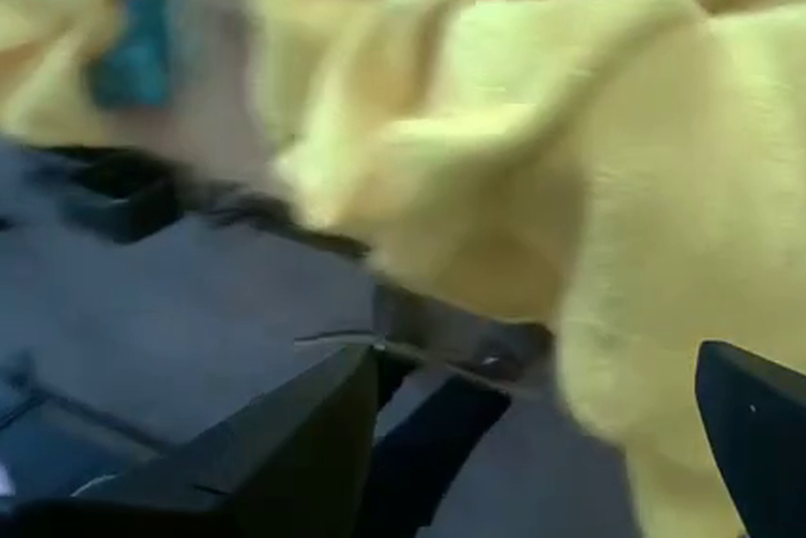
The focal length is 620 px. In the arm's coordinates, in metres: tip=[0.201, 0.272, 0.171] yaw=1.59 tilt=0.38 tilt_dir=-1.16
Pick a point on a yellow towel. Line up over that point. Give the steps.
Yellow towel: at (701, 168)
Spot straight below the gripper: (604, 237)
Offset right in the picture ~ 0.020 m
Offset up in the picture ~ 0.016 m
Picture right, in the arm's axes = (cos(yaw), sin(yaw)) = (cos(1.59), sin(1.59)) = (-0.019, 1.000)
Picture up, in the arm's axes = (-sin(yaw), cos(yaw)) = (-1.000, -0.019)
Move = offset right * picture right + offset up * picture up = 0.020 * (-0.019, 1.000) + 0.016 * (-1.000, -0.019) = (-0.016, 0.020) m
New position = tip + move = (0.201, 0.272) + (-0.016, 0.020) = (0.185, 0.292) m
Distance to move = sqrt((-0.016)**2 + 0.020**2) = 0.026 m
Lined up before moving (within 0.02 m)? 0.026 >= 0.02, so no
